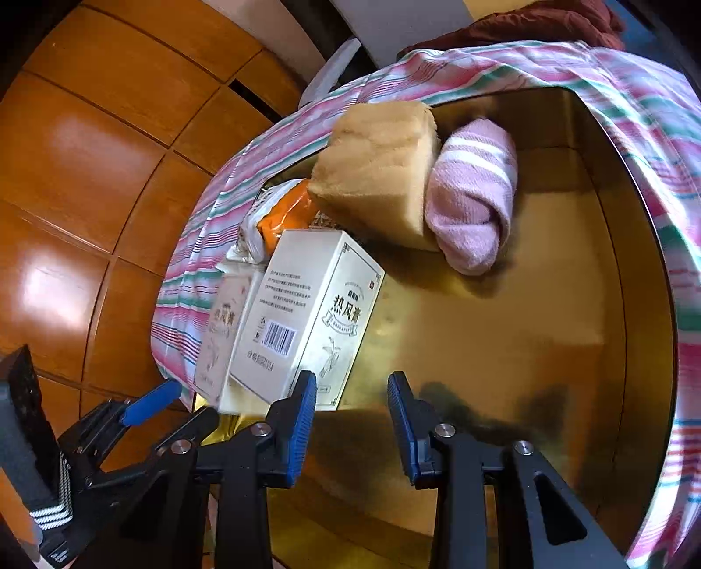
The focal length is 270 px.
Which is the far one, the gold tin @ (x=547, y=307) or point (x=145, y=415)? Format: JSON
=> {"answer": "point (x=145, y=415)"}
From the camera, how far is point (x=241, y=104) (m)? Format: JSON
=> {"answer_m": 0.77}
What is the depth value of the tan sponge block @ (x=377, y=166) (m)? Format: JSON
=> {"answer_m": 0.11}
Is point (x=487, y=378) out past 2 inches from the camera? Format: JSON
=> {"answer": true}
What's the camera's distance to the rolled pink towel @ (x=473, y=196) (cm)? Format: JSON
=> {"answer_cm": 11}
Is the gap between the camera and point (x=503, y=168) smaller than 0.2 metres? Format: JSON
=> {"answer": true}
